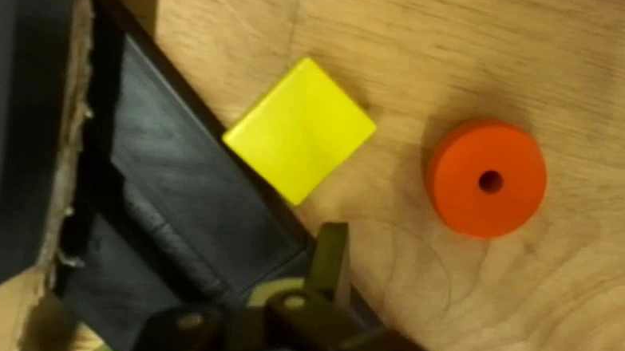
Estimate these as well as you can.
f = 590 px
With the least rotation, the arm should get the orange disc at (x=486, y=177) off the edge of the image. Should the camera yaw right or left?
left
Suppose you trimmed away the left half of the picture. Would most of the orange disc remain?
yes
